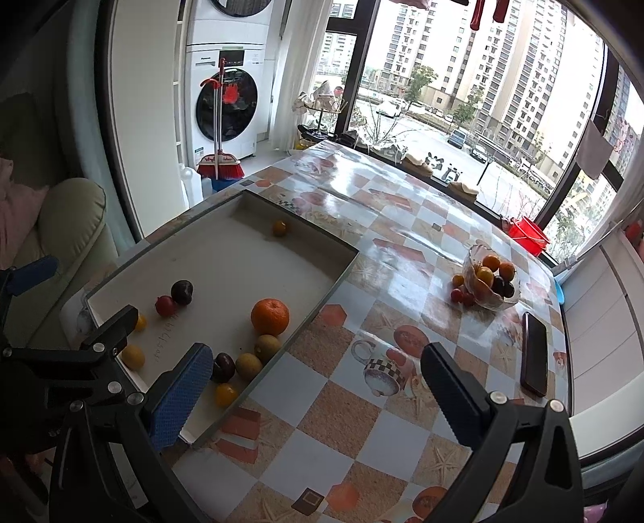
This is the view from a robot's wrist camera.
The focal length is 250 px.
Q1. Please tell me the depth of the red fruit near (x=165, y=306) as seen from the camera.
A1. It's 22.0 cm away.

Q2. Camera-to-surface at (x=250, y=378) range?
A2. Somewhere near 20.0 cm.

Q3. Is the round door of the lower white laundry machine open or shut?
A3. Shut

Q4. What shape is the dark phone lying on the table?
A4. A rectangle with rounded corners

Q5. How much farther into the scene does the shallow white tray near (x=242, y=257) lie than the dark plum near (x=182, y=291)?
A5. Roughly 7.3 cm.

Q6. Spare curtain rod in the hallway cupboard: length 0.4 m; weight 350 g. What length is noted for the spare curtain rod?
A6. The spare curtain rod's length is noted as 0.4 m.

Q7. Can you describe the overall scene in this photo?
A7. A table with a checkered, patterned covering stands near large windows that look out on tall apartment buildings. On it are a shallow tray with scattered fruit, a clear bowl holding more fruit, and a dark phone. Black gripper parts show at the lower left and lower right, and stacked white laundry machines stand in the background.

